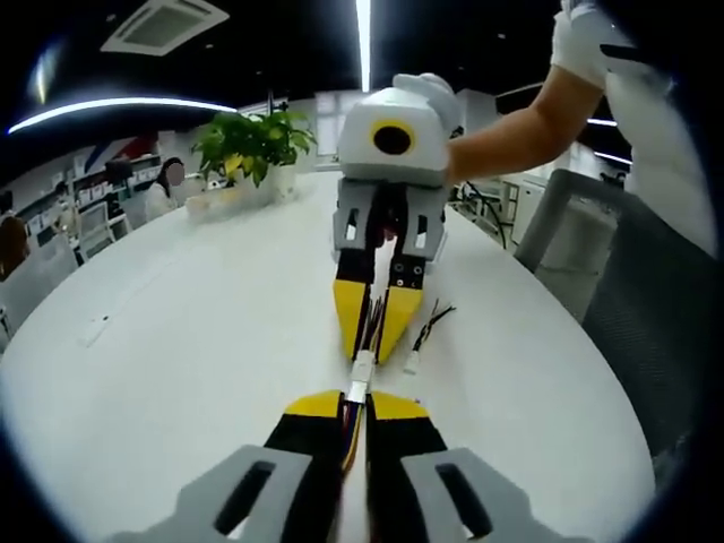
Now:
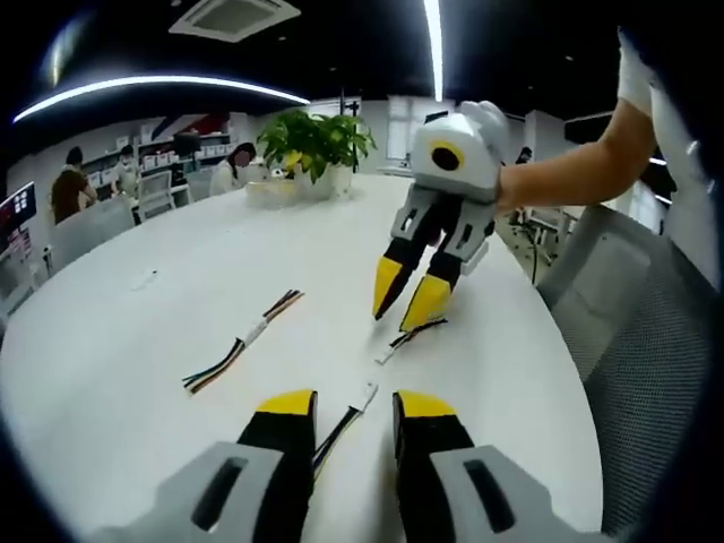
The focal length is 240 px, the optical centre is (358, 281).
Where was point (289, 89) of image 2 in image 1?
[216, 100]
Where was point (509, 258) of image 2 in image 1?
[479, 235]
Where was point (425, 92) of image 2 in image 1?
[352, 84]
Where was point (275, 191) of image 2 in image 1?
[217, 203]
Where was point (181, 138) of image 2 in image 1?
[113, 166]
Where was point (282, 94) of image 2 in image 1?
[209, 105]
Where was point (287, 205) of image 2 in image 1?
[232, 215]
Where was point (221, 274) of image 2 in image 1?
[180, 306]
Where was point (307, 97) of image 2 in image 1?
[233, 106]
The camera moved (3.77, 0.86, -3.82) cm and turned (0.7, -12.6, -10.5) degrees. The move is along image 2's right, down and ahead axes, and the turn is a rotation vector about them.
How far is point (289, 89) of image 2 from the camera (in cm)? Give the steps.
Same point in image 1: (216, 100)
Lens distortion: too large to triangulate
Estimated depth ≈ 399.8 cm
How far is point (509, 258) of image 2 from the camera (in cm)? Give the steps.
Same point in image 1: (479, 235)
Lens distortion: too large to triangulate
Estimated depth ≈ 39.2 cm
